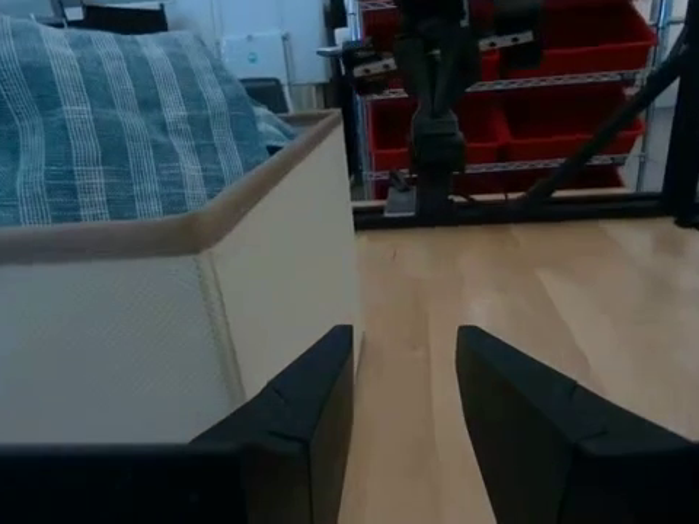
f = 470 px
What is the depth value of the point at <584, 274>? (in cm) Leave out the unit.
52.9
I want to know how far the point at <641, 205> is from the camera. (in cm) Leave out the unit.
69.0
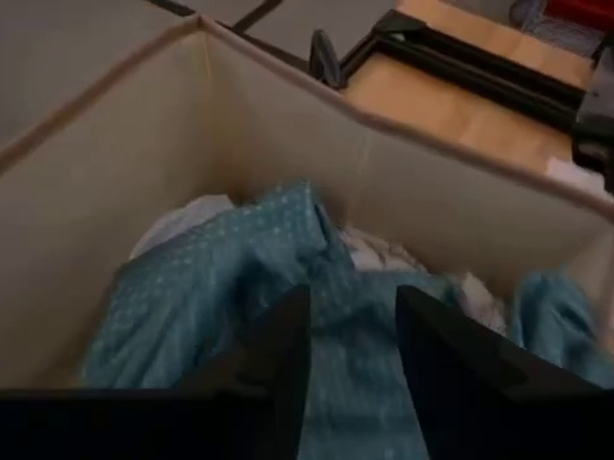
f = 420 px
What is the depth value of the point at <352, 142>? (in cm) Leave out the unit.
26.6
I want to know how far the point at <209, 55> is from the camera. (in cm) Leave out the unit.
29.1
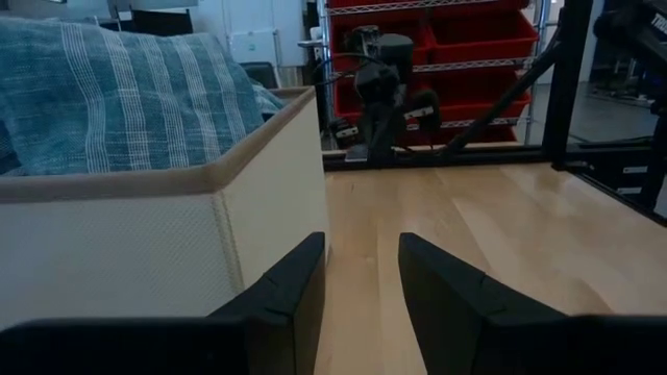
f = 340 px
What is the depth value of the point at <562, 195>? (in cm) Leave out the unit.
55.5
I want to know how far the point at <476, 82> is from the camera. (in cm) Leave out the unit.
213.5
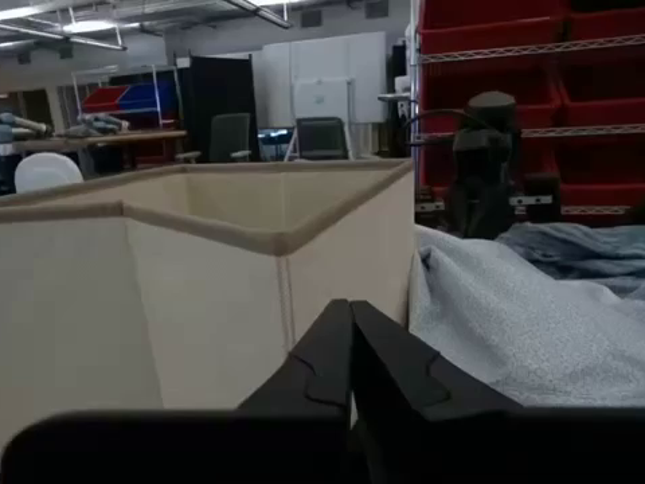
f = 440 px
What is the depth value of the point at <423, 276>? (in cm) Leave out the unit.
40.9
I want to know how far the point at <555, 285> is from the camera. (in cm) Leave out the unit.
38.4
